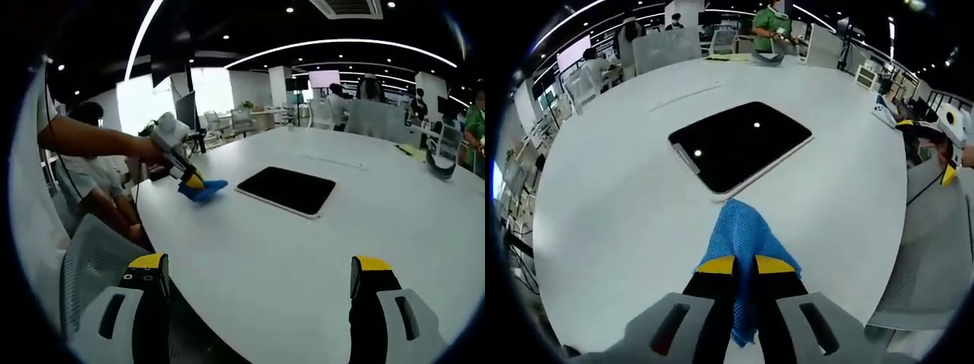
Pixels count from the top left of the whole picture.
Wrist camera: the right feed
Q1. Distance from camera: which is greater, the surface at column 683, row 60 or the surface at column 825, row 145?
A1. I'd go with the surface at column 683, row 60.

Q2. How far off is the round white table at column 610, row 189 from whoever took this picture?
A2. Roughly 19.2 centimetres from the viewpoint.

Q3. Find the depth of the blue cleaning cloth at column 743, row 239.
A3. 11.8 centimetres, roughly.

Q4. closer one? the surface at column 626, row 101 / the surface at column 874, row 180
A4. The surface at column 874, row 180 is closest.

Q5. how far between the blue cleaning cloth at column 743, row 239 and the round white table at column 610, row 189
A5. Straight line: 22.1 centimetres.

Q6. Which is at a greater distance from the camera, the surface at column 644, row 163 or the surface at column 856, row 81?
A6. The more distant is the surface at column 856, row 81.

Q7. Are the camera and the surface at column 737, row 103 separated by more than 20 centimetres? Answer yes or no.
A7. Yes

